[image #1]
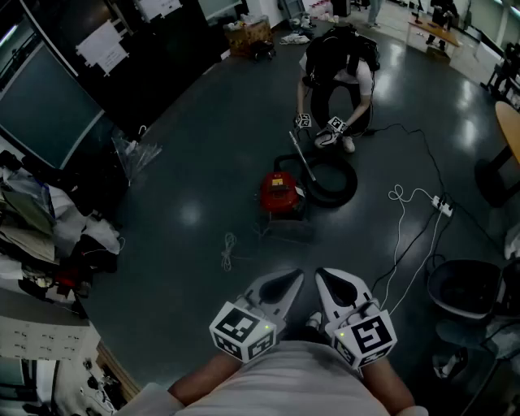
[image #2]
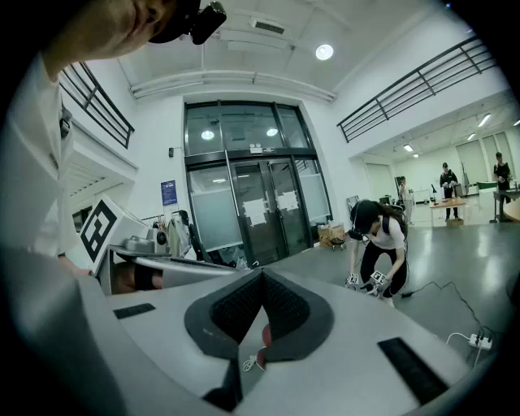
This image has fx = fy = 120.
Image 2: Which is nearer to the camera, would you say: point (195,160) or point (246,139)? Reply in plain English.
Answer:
Pretty sure it's point (195,160).
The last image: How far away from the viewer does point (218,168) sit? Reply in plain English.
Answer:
2.75 m, roughly.
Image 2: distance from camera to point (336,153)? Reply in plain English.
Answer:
3.47 m.
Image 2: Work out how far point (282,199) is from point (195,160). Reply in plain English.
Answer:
Roughly 2.28 m.
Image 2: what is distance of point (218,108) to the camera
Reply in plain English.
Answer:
The camera is 2.88 m from point (218,108).
